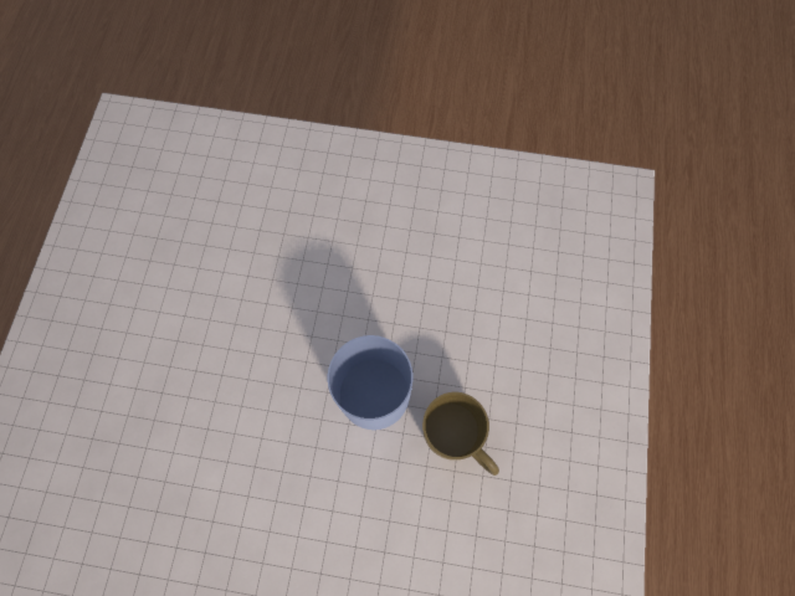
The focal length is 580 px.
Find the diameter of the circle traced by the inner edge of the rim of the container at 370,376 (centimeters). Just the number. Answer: 9
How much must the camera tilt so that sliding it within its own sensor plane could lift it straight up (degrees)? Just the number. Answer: 71
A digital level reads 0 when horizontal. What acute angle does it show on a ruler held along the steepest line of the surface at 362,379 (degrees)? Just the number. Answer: 0
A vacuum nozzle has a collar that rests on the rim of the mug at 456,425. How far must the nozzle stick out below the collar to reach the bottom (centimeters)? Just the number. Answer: 5
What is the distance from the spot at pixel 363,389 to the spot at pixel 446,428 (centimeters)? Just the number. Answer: 11
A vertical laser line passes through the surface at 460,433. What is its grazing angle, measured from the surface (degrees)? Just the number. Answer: 90
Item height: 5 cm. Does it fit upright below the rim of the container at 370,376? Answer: yes
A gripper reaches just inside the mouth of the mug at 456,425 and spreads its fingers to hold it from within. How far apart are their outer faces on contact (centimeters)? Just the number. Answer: 7
